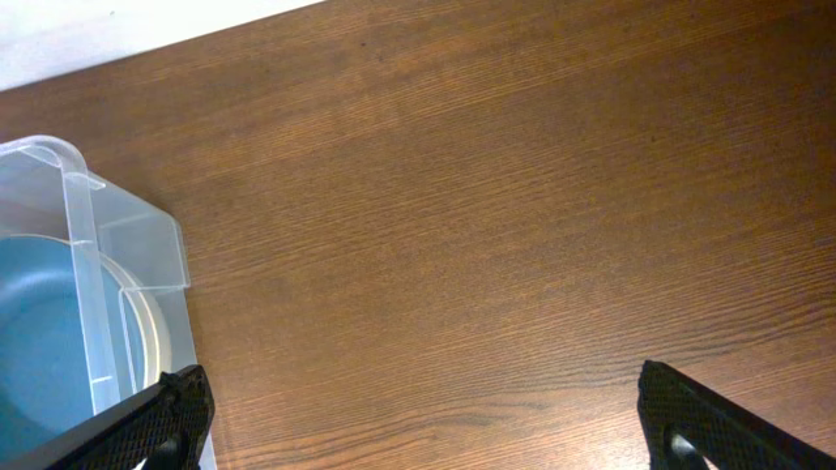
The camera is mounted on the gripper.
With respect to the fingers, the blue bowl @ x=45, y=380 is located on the left.
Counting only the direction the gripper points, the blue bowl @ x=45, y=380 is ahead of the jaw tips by 18.4 cm.
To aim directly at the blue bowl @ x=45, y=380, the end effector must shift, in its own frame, down.
